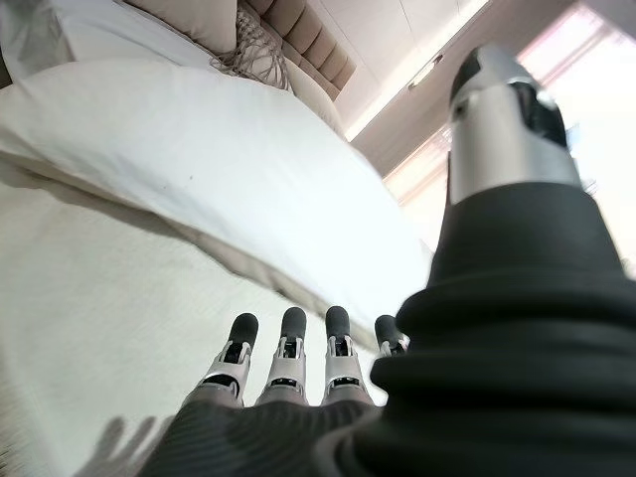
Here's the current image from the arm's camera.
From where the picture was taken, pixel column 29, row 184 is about 42 cm away.
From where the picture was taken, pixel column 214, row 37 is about 111 cm away.
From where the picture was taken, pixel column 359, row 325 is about 47 cm away.
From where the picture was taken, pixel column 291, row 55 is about 171 cm away.
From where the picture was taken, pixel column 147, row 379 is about 33 cm away.
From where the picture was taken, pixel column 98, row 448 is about 29 cm away.
